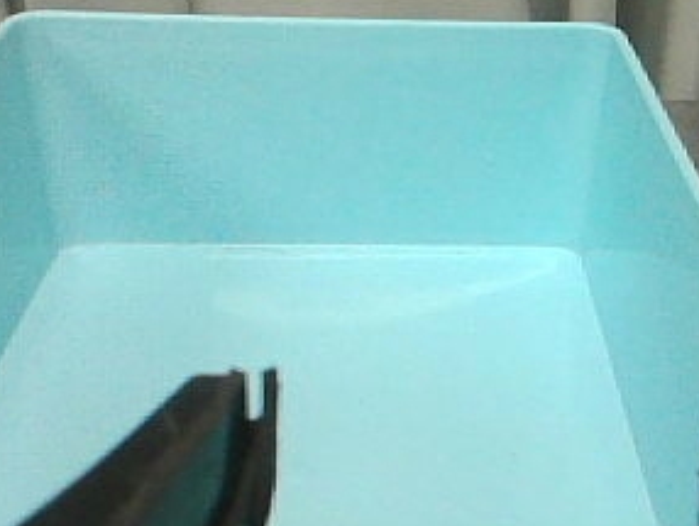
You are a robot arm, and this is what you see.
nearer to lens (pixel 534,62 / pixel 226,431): Pixel 226,431
